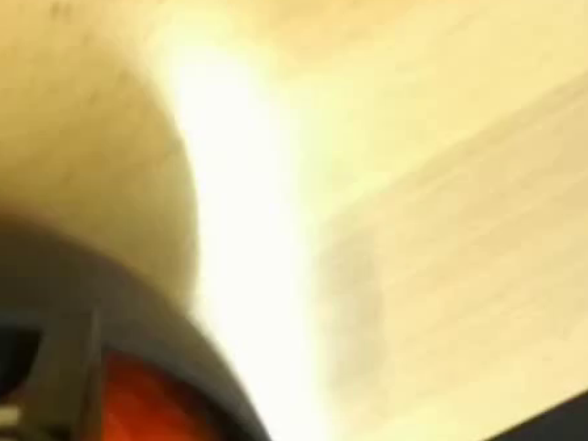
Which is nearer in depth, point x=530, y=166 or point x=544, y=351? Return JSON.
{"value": "point x=530, y=166"}

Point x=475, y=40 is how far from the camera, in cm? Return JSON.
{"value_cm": 24.0}

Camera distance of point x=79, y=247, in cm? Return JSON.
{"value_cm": 21.4}

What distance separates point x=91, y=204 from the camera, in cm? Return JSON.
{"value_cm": 24.0}

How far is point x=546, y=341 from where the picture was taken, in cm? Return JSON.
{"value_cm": 31.0}

